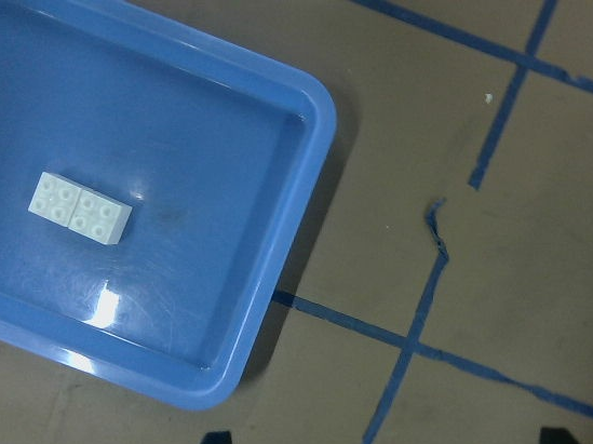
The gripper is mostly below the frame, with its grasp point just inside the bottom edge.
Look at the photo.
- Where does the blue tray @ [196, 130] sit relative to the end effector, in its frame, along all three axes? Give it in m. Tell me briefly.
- Should be 0.129m to the left, 0.132m up and 0.247m forward.
